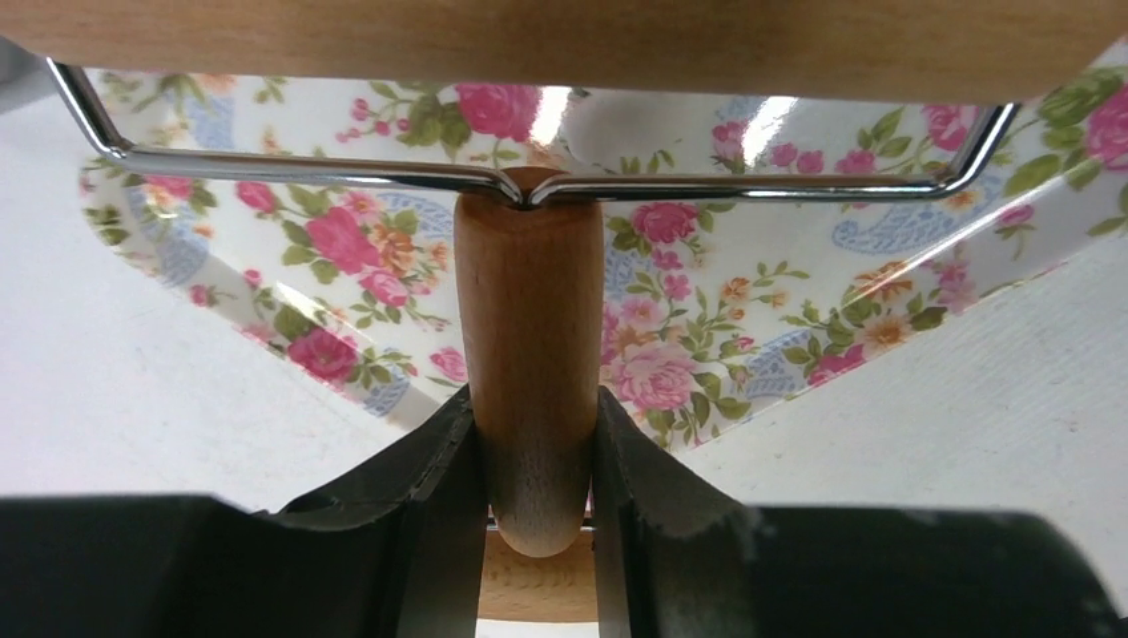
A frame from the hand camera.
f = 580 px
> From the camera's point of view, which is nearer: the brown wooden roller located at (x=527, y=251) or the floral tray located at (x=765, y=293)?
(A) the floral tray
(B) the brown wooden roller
(B)
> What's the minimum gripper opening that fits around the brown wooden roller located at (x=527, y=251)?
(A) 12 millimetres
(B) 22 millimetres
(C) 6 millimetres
(B)
